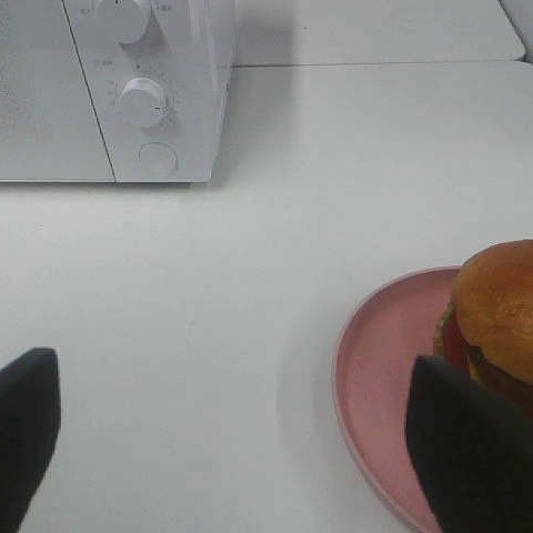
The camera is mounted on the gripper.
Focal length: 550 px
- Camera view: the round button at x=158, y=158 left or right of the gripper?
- Pretty sure it's left.
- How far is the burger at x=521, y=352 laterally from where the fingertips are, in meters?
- Estimate: 0.141 m to the right.
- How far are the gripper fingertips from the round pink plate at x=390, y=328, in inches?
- It's 11.5 in.
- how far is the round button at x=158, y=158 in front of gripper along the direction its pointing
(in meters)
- Still 0.408 m.
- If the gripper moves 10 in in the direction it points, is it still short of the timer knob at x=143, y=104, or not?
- Yep.
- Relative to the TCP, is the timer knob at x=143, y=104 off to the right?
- Nope.
